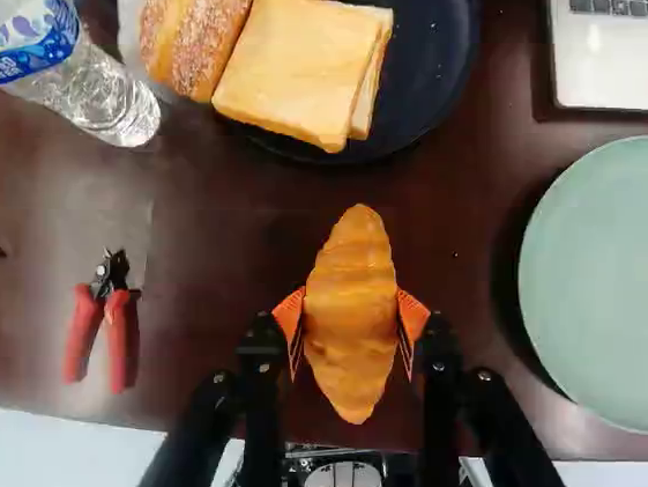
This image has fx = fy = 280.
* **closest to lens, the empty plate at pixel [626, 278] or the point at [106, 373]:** The empty plate at pixel [626, 278]
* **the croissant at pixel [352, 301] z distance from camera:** 15.3 centimeters
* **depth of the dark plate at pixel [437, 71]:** 24.5 centimeters
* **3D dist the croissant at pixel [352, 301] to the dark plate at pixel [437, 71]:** 22.6 centimeters
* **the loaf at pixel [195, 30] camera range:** 20.5 centimeters
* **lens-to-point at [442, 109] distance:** 23.2 centimeters
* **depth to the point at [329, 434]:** 23.1 centimeters
